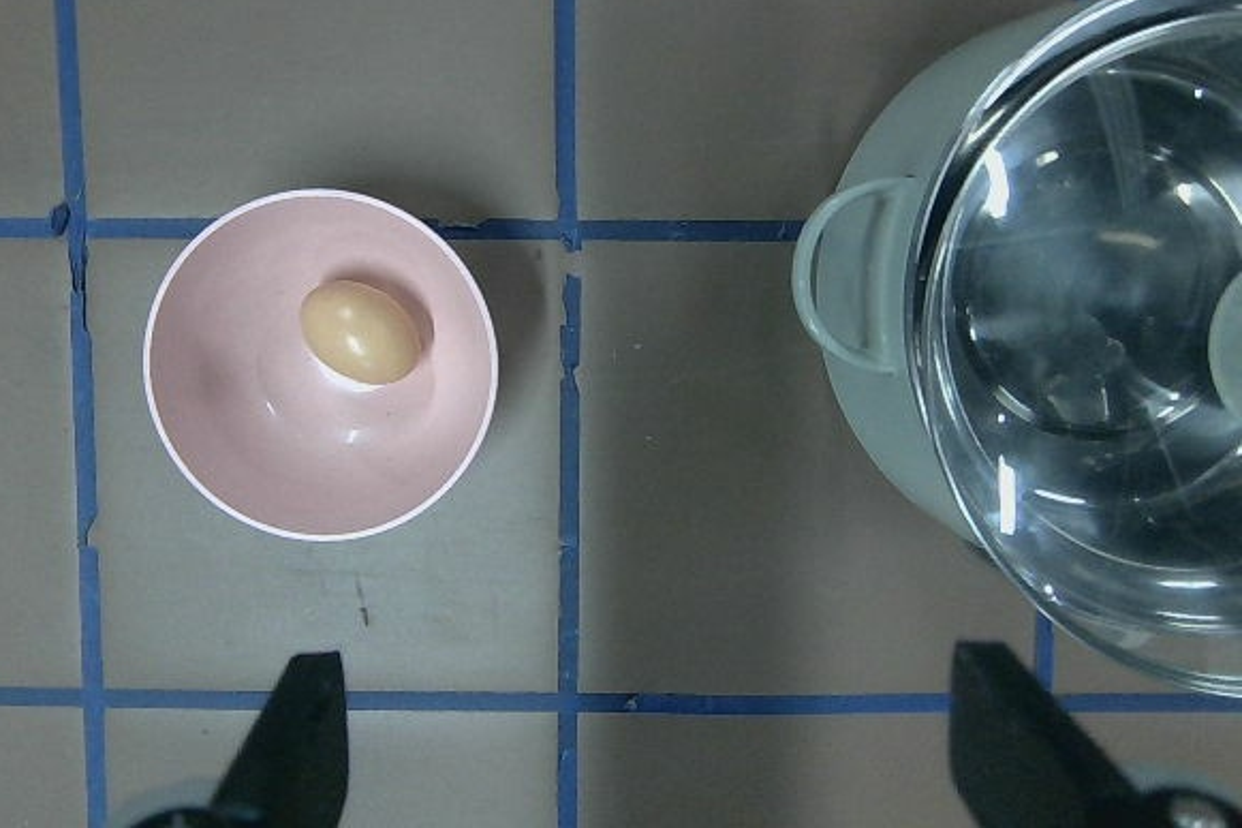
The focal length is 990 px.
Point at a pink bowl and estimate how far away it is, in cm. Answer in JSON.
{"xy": [304, 454], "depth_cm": 46.8}
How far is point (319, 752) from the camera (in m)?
0.133
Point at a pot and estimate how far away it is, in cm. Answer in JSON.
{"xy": [1016, 281], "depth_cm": 44.5}
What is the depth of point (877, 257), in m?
0.368
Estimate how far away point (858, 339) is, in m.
0.386
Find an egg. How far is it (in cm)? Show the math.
Pixel: (355, 326)
Opposite edges: (302, 302), (417, 360)
Apparent size = √((417 - 302)² + (360 - 302)²) = 129 px
True size ≈ 5.8 cm
Depth = focal length · true size / apparent size = 990 · 5.8 / 129 = 44.5 cm
